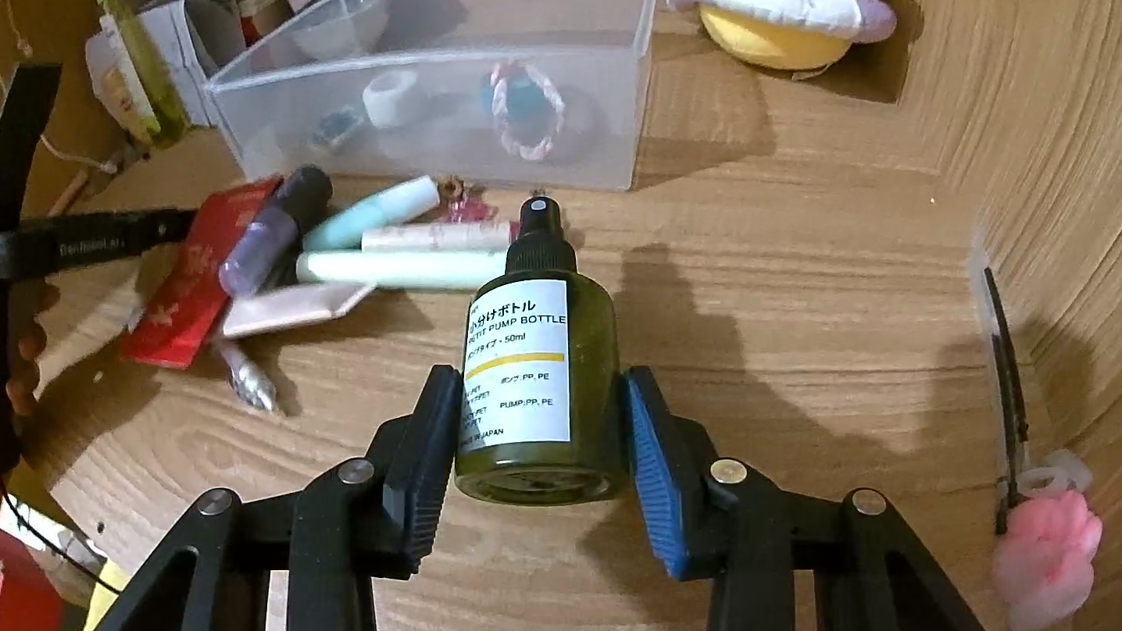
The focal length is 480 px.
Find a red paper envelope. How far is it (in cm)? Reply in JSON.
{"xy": [178, 319], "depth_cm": 17.0}
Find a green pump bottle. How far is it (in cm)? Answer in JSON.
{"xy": [543, 418], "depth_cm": 9.4}
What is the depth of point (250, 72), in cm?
26.1
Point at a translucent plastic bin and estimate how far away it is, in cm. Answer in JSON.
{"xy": [573, 23], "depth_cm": 31.2}
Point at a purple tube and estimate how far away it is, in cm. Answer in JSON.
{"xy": [295, 210], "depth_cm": 21.8}
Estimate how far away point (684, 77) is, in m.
0.30
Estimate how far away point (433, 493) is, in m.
0.08
